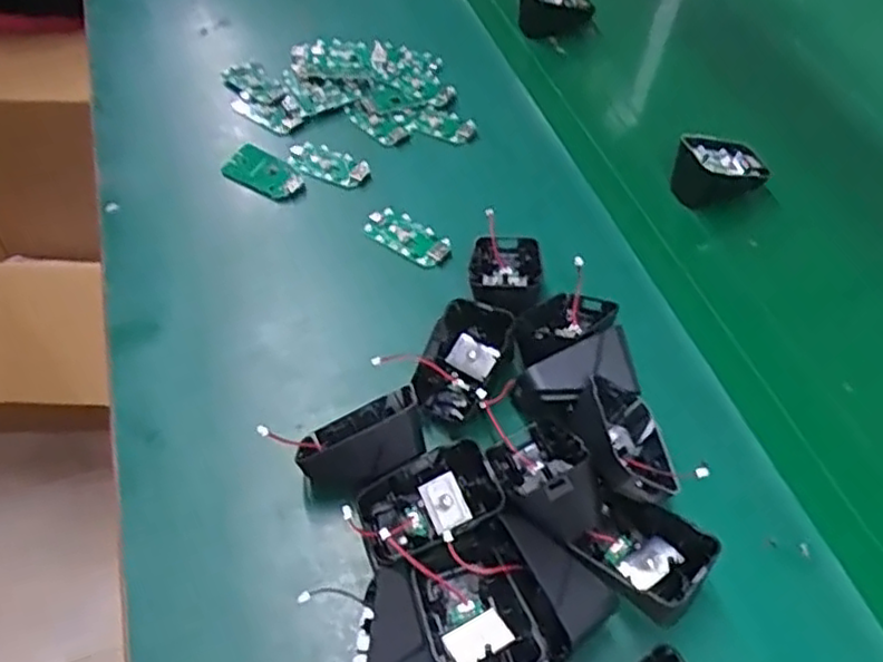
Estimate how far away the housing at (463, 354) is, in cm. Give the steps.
Edge pixels: (489, 305), (436, 422)
Real span ≈ 7.4 cm
Apparent span = √((489 - 436)² + (422 - 305)²) = 128 px
Focal length ≈ 750 px
Depth = focal length × real span / apparent span = 750 × 7.4 / 128 = 43.4 cm
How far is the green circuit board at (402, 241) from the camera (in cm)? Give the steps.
Edge pixels: (369, 215), (448, 259)
Real span ≈ 6.2 cm
Apparent span = √((448 - 369)² + (259 - 215)²) = 90 px
Depth = focal length × real span / apparent span = 750 × 6.2 / 90 = 51.7 cm
